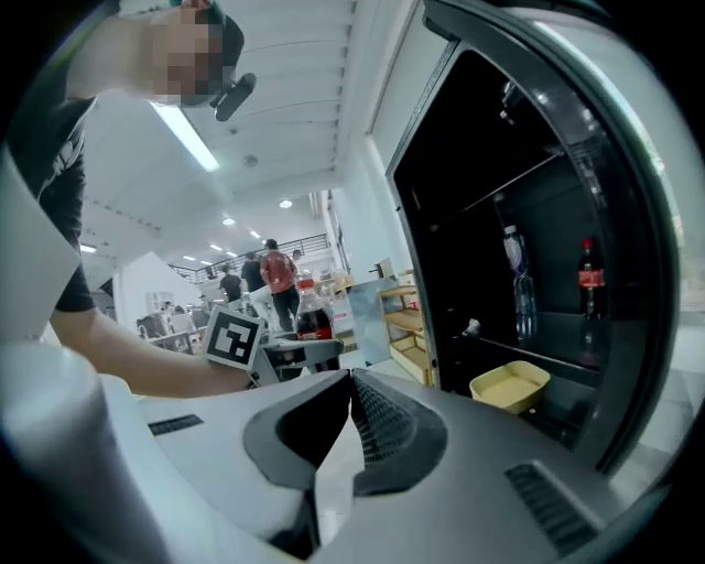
> What's the camera's distance to the surface at column 382, row 210?
The camera is 5.4 feet from the surface at column 382, row 210.
> What's the depth of the surface at column 361, row 234 in this frame?
8.1 feet or so.
> Order the surface at column 408, row 198 and the surface at column 368, row 246 by distance to the camera: which is closest?
Looks like the surface at column 408, row 198.
> Where along the depth axis is the surface at column 221, row 347, counting from the camera?
It's roughly 0.5 feet from the lens.
